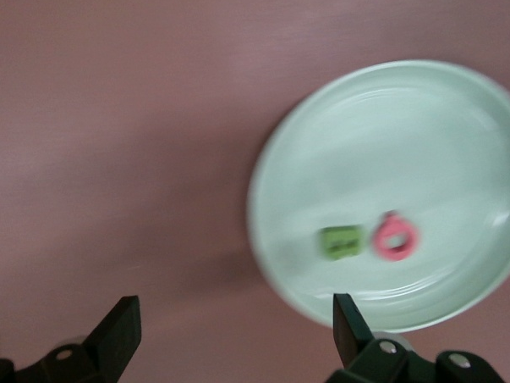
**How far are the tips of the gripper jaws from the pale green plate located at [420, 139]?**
6.7 in

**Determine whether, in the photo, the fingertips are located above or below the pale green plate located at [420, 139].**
below

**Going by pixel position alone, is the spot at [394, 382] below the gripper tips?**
yes

